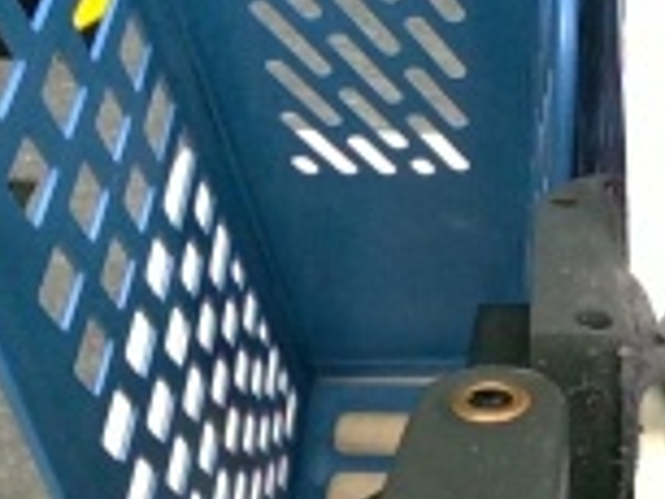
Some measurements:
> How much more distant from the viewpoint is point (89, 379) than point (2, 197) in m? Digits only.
0.041
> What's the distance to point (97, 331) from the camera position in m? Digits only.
0.196
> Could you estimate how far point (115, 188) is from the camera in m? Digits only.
0.191
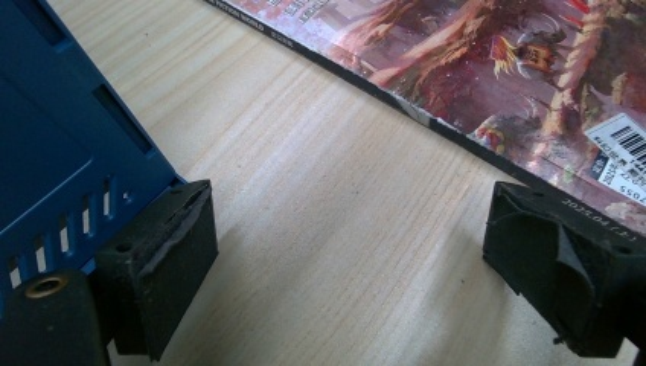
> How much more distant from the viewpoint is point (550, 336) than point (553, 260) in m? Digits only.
0.020
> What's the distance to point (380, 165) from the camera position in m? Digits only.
0.115
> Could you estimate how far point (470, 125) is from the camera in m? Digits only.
0.115
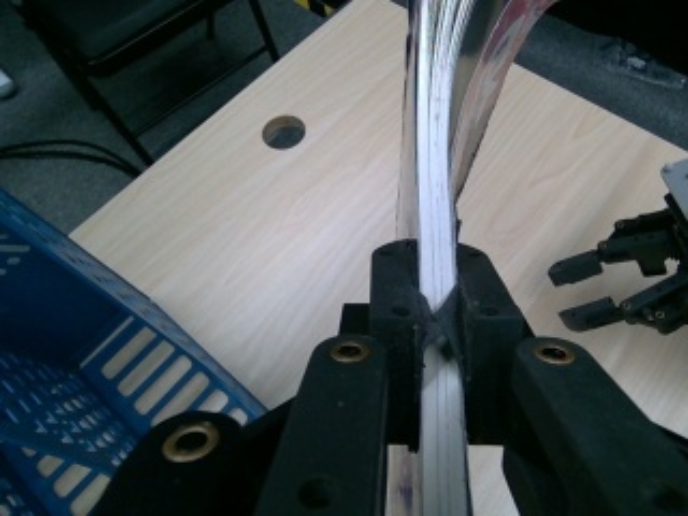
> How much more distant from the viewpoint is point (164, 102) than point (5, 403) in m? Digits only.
1.197
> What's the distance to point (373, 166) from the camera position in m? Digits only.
0.508
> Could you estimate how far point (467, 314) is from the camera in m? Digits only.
0.081
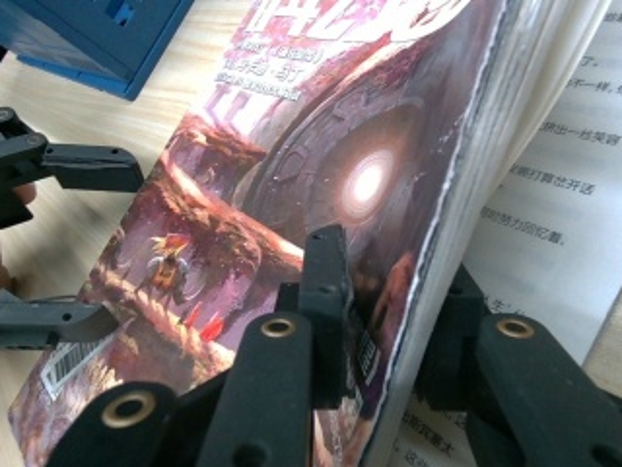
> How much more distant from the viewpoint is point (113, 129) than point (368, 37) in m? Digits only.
0.102
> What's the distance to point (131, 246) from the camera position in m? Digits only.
0.192
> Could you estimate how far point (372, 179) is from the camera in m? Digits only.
0.118
